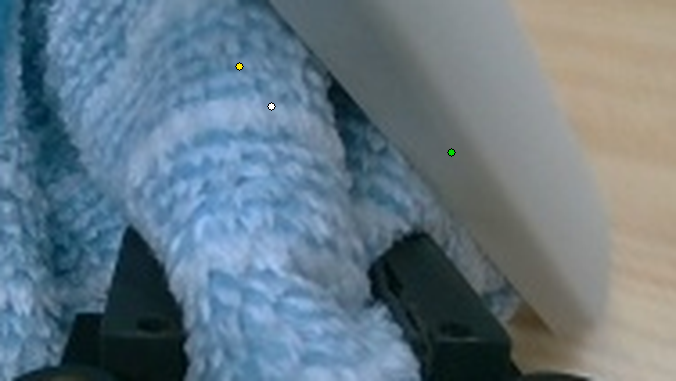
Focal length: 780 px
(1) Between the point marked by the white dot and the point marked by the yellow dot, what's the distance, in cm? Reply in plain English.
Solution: Somewhere around 0.6cm.
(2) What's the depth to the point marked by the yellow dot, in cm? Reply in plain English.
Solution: Its depth is about 9.0cm.
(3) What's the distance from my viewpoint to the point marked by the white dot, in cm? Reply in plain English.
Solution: Close to 8.8cm.
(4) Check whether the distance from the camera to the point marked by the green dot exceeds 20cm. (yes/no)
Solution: No
